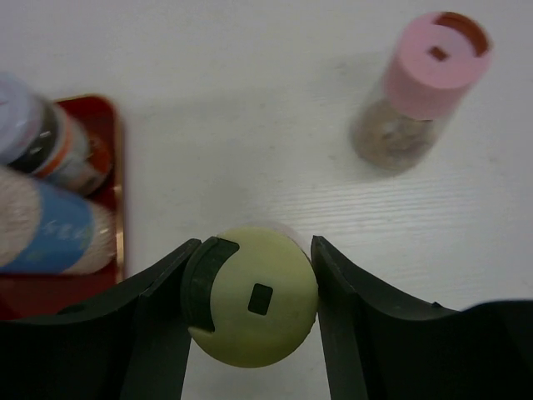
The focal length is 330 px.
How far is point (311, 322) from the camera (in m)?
0.10
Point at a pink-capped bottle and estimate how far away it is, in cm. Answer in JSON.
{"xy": [443, 52], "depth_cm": 16.9}
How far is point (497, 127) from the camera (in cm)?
26.5
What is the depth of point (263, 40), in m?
0.31
